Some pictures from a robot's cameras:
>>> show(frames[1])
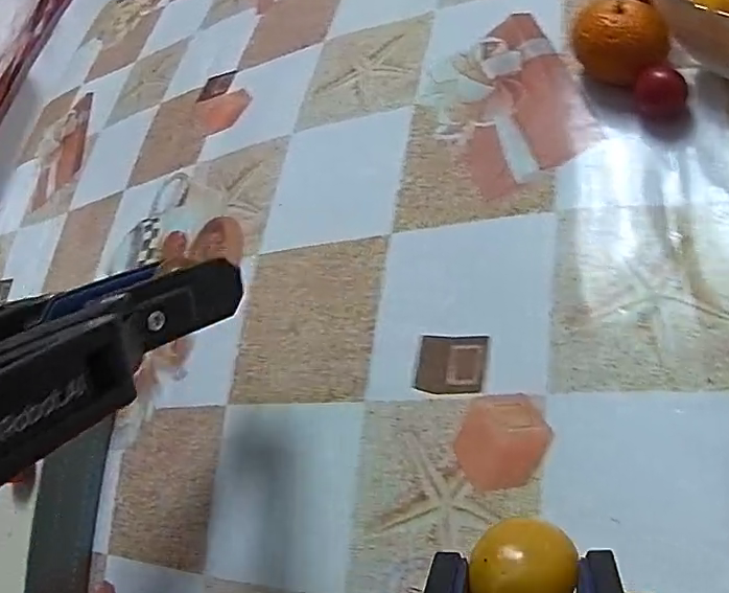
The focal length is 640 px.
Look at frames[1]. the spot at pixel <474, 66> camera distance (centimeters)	26.5
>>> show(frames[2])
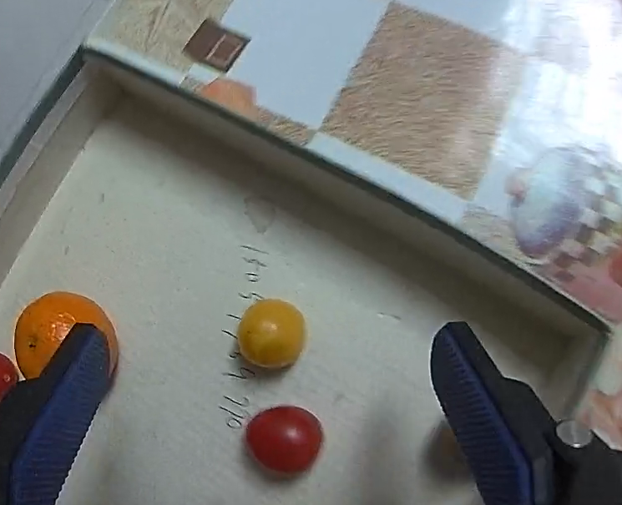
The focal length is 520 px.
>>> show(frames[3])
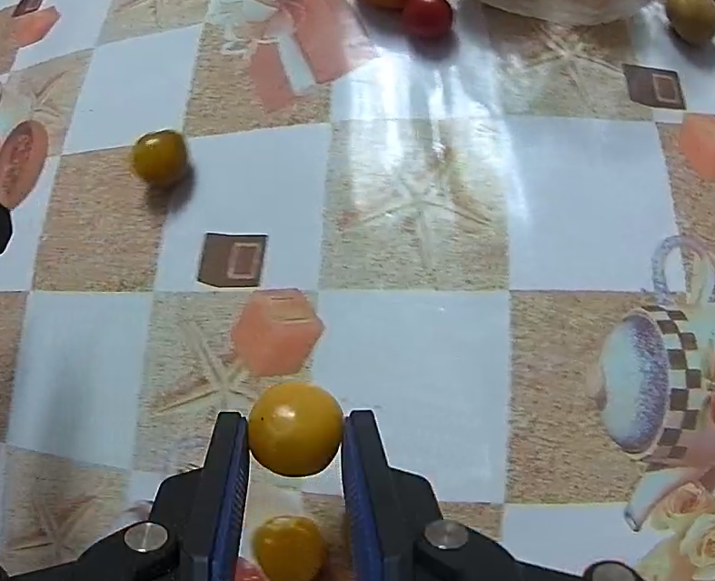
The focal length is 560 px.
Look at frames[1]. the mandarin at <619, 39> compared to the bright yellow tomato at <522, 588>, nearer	bright yellow tomato
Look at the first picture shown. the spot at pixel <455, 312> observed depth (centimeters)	21.4
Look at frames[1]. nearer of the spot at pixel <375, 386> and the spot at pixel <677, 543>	spot at pixel <677, 543>
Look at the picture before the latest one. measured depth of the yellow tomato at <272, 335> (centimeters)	15.2
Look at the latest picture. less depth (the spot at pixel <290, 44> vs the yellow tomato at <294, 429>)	yellow tomato at <294, 429>
